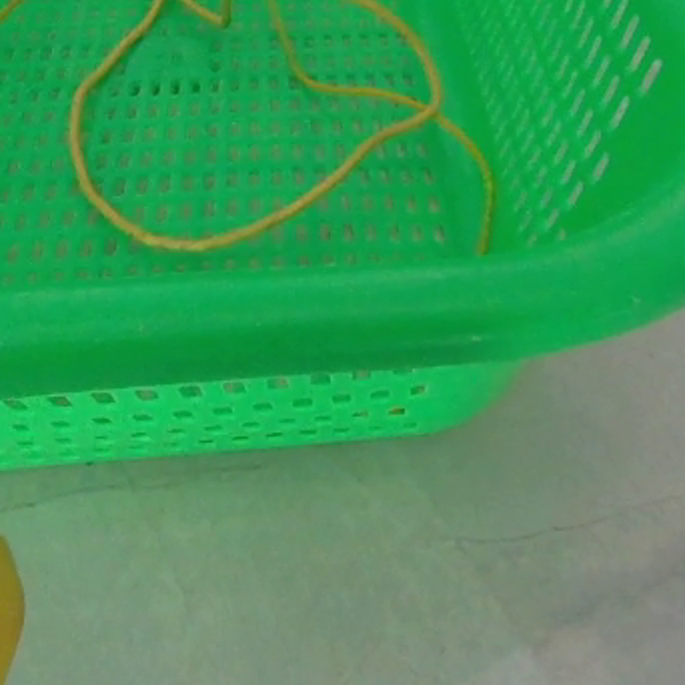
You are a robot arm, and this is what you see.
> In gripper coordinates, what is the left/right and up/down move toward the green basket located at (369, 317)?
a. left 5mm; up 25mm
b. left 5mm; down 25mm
a. left 5mm; up 25mm
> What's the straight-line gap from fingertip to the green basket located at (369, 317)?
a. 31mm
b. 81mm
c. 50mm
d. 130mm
a. 31mm
